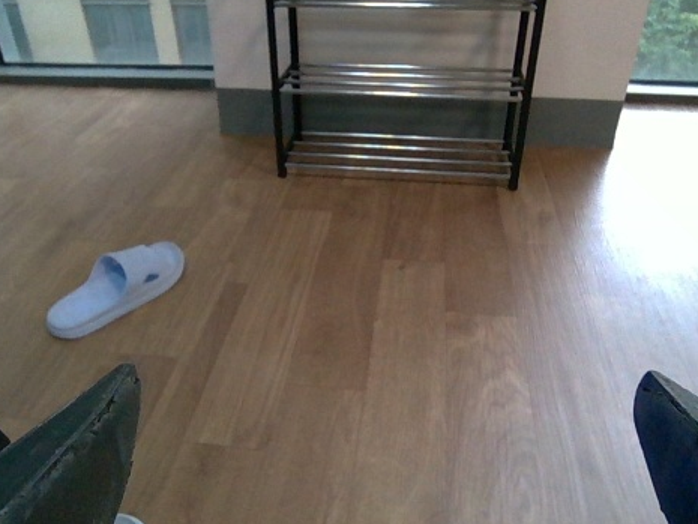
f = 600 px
[INFO] distance from camera to pixel x=469, y=304 (mm): 921
[INFO] depth to pixel x=391, y=284 (mm): 966
[INFO] extra camera distance pixel x=249, y=287 compared to pixel x=620, y=442 (mm): 250
